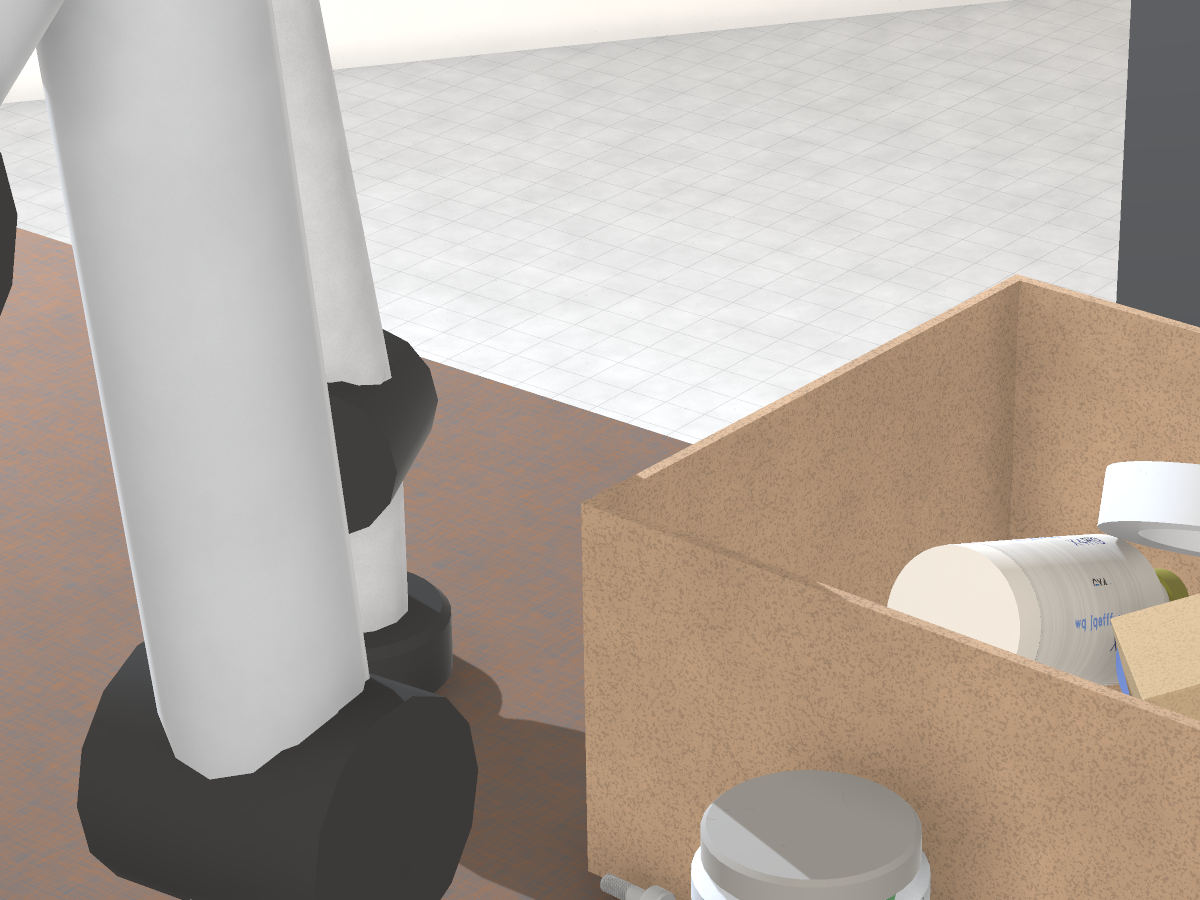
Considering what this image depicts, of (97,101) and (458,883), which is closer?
(97,101)

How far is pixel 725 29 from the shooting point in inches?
176.15

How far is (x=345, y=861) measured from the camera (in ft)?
4.23

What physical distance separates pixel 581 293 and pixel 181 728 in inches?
96.66

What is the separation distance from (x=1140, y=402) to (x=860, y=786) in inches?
12.88

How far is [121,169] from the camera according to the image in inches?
46.02

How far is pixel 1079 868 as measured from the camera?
133.5 centimetres

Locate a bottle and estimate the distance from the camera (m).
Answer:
[1037,596], 1.419 m

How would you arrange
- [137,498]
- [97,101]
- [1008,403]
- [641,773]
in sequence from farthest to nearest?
[1008,403], [641,773], [137,498], [97,101]

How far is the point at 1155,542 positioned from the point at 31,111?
292.3 centimetres

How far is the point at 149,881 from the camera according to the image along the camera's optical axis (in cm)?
134.3

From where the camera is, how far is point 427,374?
64.46 inches

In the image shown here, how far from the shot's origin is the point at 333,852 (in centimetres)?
128.2

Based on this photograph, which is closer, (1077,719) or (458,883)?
(1077,719)

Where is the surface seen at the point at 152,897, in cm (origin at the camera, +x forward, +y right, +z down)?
(150.4, -18.4, 18.4)

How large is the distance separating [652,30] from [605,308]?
2.753ft

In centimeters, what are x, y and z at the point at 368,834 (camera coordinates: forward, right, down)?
(129.9, -8.2, 13.7)

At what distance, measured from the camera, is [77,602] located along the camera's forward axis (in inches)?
68.54
